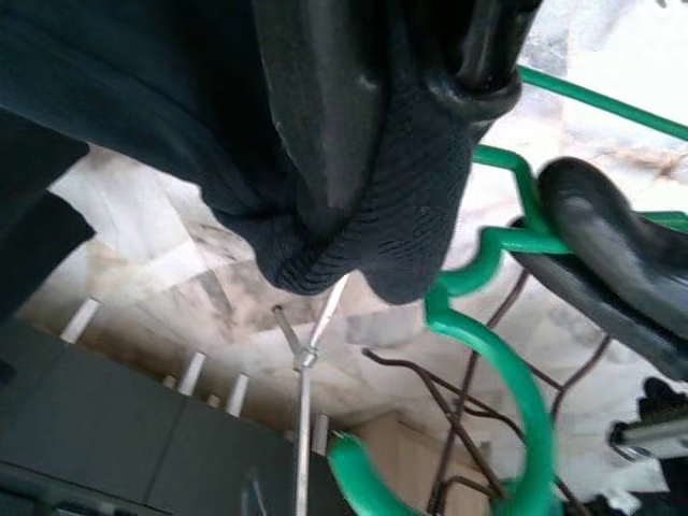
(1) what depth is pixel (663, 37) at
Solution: 76.6 cm from the camera.
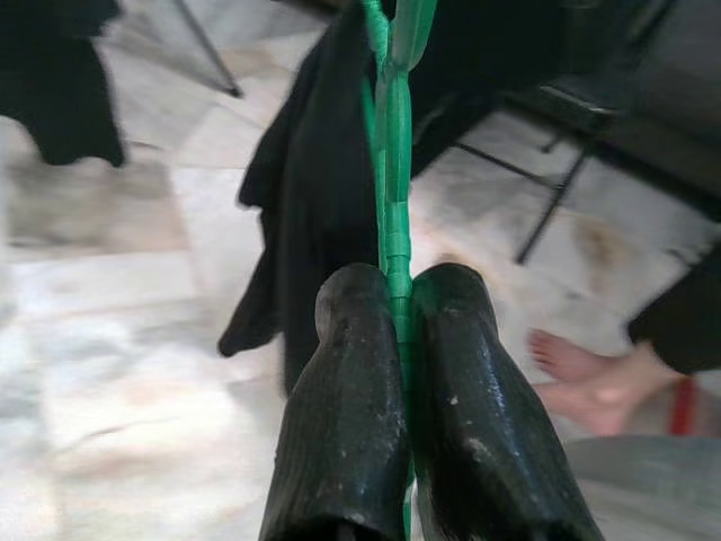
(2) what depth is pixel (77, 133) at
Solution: 80.6 cm from the camera.
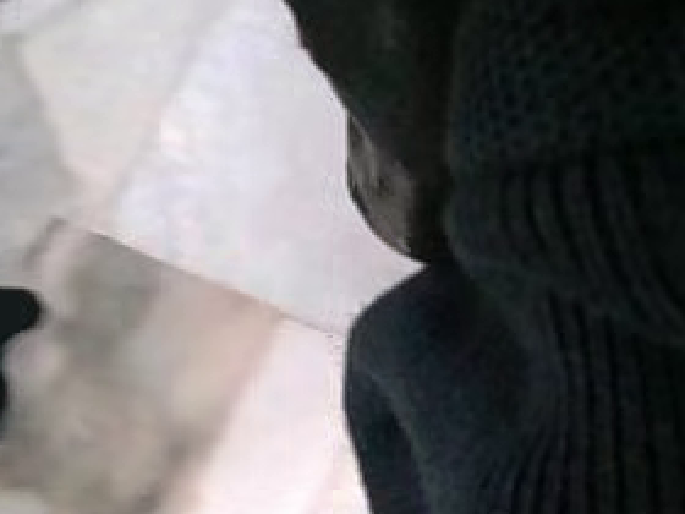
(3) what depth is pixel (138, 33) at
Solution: 98.9 cm from the camera.
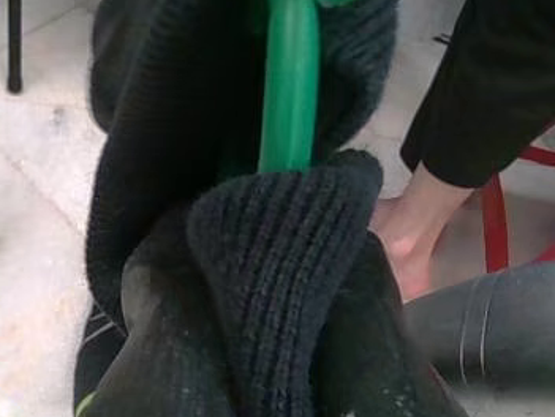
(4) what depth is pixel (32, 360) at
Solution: 77.5 cm from the camera.
